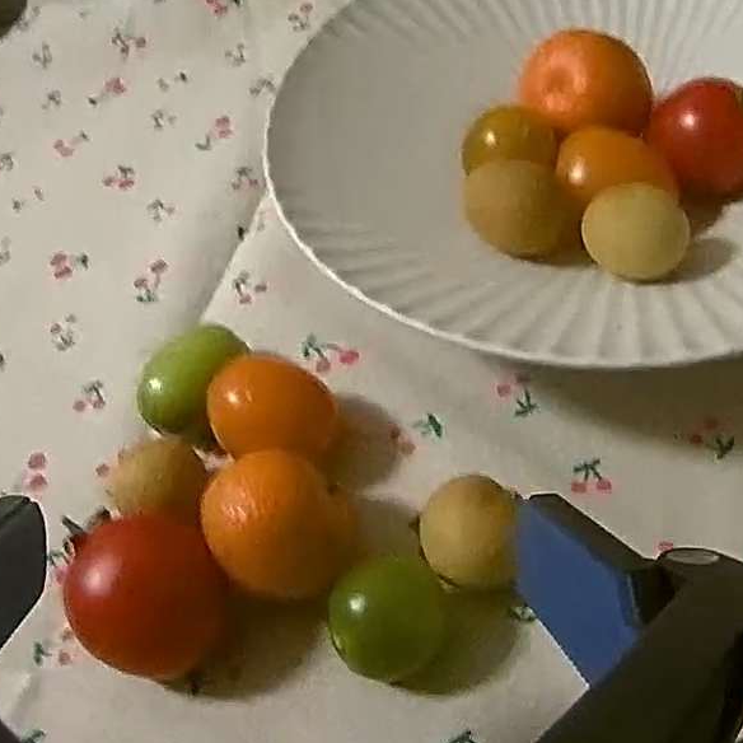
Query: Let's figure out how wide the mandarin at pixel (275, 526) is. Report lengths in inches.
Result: 1.2
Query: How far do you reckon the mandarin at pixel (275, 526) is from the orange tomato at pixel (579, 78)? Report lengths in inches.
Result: 6.2
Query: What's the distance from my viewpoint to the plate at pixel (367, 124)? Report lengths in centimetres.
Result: 29.9
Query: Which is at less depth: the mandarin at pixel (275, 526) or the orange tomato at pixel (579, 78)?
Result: mandarin
